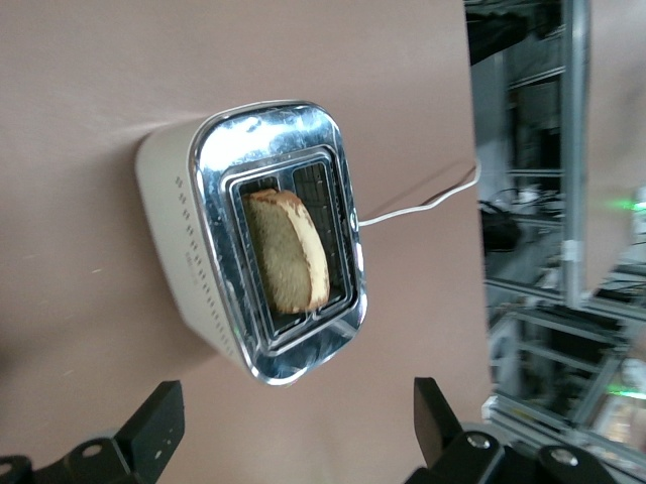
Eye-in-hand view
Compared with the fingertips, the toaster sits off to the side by 2.6 inches to the left.
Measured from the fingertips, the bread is 6.4 inches away.
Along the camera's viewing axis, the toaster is 12.0 inches out.
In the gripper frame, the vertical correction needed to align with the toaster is 1.9 inches up.
